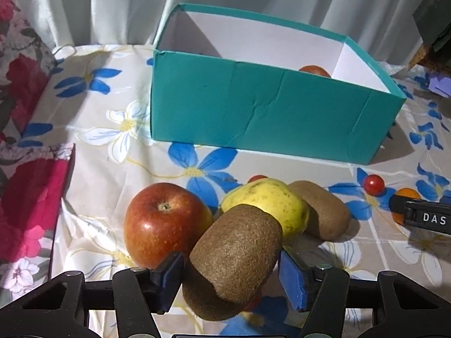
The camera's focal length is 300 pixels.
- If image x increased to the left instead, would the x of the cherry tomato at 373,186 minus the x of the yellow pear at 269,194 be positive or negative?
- negative
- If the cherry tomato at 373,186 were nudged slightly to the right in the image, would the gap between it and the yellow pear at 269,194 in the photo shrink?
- no
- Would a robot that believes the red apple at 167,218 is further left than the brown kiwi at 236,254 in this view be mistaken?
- no
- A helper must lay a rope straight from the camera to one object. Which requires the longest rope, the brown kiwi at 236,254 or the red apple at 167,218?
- the red apple
